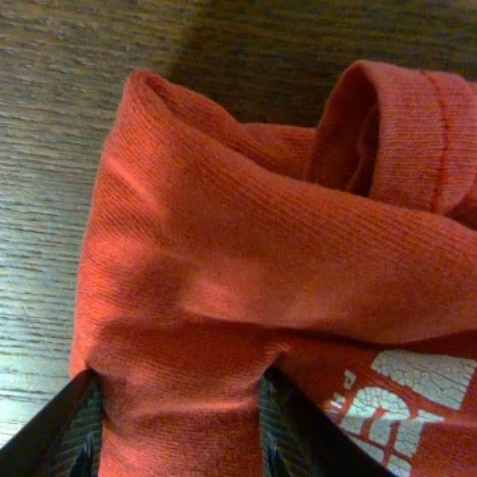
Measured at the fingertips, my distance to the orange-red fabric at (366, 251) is 0.051 m.
